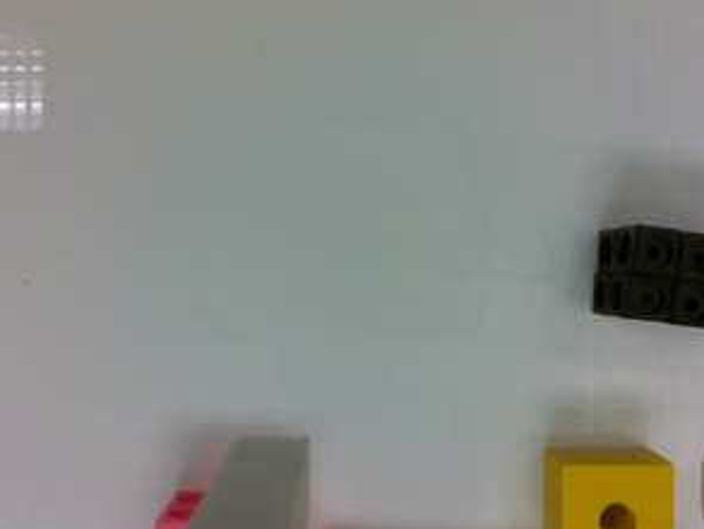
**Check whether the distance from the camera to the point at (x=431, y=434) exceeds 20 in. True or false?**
false

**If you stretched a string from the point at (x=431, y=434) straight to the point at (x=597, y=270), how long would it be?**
From the point at (x=431, y=434) to the point at (x=597, y=270) it is 4.3 in.

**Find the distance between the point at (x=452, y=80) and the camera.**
The distance from the camera to the point at (x=452, y=80) comes out to 13.6 in.

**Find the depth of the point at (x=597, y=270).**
The picture puts the point at (x=597, y=270) at a depth of 13.7 in.

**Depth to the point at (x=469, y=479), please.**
The scene depth at the point at (x=469, y=479) is 13.6 in.

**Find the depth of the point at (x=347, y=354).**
Along the camera's viewing axis, the point at (x=347, y=354) is 13.5 in out.

